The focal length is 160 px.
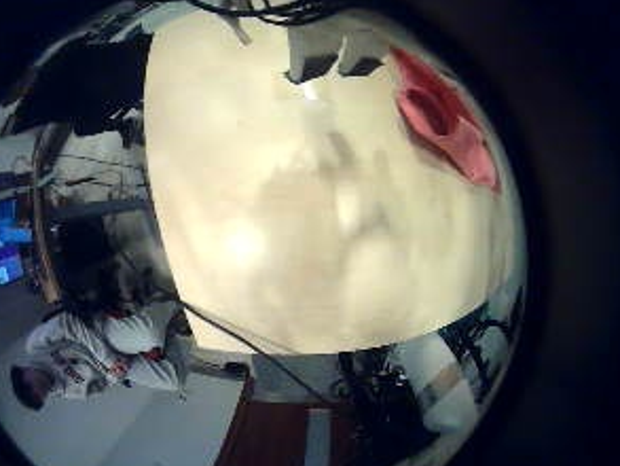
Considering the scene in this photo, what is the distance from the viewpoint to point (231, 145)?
15.2cm

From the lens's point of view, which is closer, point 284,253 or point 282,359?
point 284,253

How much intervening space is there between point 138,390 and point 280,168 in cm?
206.5

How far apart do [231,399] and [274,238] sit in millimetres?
1617

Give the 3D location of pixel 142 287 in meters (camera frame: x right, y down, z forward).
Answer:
(-1.462, 0.450, 0.818)

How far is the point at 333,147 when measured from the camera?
16.8 centimetres

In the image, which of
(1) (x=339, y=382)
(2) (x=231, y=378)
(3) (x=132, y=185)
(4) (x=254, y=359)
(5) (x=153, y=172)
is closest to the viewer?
(5) (x=153, y=172)

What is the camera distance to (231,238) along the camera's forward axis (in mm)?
165

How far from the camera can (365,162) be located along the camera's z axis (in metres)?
0.175

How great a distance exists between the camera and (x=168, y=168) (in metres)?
0.141

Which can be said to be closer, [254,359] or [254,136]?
[254,136]

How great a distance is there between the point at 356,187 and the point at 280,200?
0.082 metres

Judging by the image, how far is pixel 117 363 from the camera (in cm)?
18.2

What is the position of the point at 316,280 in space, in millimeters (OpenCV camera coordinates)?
(9, 55, 186)

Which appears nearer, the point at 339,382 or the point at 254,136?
the point at 254,136

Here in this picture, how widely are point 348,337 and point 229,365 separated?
1.575 metres

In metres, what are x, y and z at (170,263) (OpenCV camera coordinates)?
(-0.189, 0.037, 0.157)

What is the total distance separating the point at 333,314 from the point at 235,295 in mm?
130

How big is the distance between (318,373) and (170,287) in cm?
125.1

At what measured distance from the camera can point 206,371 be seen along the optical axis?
961mm

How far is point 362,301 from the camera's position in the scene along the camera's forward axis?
0.651ft

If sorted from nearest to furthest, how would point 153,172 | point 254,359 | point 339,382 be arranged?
point 153,172 → point 254,359 → point 339,382

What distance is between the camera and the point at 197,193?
0.152 meters
